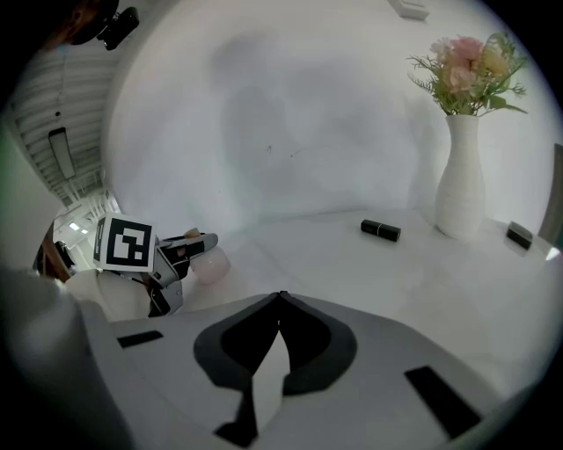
pixel (347,251) z-depth:
216 millimetres
pixel (302,163) z-depth:
332 millimetres
pixel (371,213) z-depth:
302 millimetres
pixel (291,112) z-depth:
273 millimetres
